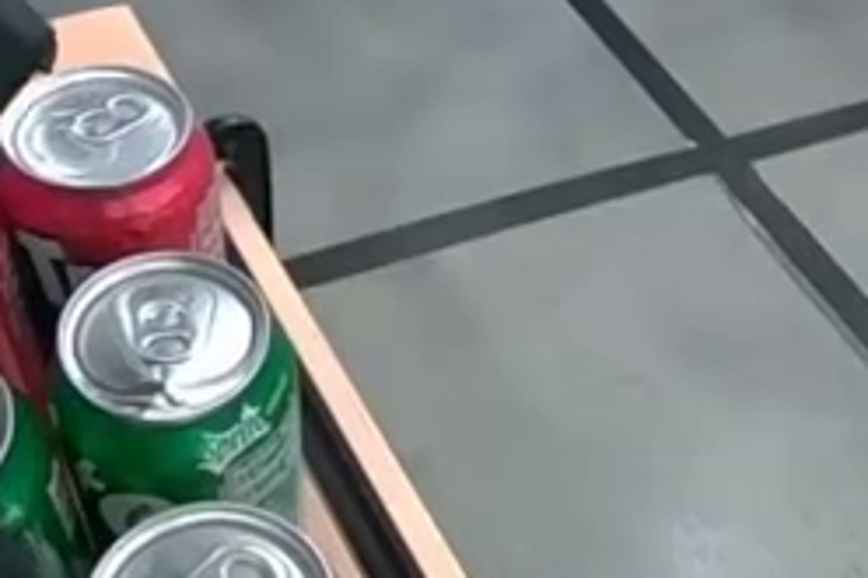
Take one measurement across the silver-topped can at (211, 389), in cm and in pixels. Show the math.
Physical span ~ 6.0 cm
Edges: (56, 406), (296, 380)
Apparent span = sqrt((296 - 56)**2 + (406 - 380)**2) = 241 px
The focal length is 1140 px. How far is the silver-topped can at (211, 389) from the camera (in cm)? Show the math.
Depth = focal length * physical span / apparent span = 1140 * 6.0 / 241 = 28.4 cm
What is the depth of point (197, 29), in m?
2.140
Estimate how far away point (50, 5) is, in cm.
216.2
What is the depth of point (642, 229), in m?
1.906
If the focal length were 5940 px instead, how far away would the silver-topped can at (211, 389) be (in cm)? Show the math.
Depth = focal length * physical span / apparent span = 5940 * 6.0 / 241 = 147.9 cm
